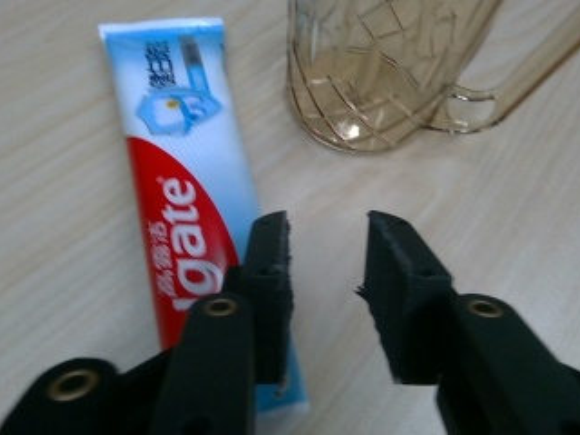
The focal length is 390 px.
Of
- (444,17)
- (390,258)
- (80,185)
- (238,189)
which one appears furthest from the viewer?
(80,185)

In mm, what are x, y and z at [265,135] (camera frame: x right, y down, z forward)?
(-11, -37, 179)

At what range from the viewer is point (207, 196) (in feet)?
0.44

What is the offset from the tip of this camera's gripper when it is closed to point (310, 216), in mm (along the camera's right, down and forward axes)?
(-2, -8, 49)

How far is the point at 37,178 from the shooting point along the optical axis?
0.530 ft

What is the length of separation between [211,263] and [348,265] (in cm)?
5.7

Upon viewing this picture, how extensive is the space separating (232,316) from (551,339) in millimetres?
137

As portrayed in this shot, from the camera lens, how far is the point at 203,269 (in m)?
0.12

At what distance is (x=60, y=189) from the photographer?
160 mm

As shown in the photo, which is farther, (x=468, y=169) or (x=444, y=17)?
(x=468, y=169)

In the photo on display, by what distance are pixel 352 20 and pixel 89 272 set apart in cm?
12.8

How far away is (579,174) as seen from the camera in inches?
7.19

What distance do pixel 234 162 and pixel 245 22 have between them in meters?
0.11

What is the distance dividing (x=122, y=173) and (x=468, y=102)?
0.519 feet

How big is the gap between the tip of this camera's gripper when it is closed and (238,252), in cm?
2.8

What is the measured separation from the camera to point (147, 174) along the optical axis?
13.7cm

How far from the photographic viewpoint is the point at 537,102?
0.20m

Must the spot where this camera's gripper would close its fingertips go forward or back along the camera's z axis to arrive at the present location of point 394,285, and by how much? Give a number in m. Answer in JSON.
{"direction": "back", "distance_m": 0.029}

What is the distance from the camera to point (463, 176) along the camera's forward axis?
177 millimetres

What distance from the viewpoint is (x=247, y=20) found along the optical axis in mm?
212

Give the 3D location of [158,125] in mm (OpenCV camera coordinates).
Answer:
(-49, -34, 146)

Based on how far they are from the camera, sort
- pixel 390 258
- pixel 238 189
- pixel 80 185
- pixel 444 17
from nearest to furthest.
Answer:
1. pixel 390 258
2. pixel 444 17
3. pixel 238 189
4. pixel 80 185

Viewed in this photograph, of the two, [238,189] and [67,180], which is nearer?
[238,189]

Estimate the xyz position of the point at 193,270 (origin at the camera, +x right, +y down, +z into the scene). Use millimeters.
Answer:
(-31, 17, 124)

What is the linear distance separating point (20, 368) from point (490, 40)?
269 millimetres

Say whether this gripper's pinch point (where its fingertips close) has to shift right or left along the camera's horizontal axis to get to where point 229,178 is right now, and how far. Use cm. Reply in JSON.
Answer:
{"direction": "left", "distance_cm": 3.2}
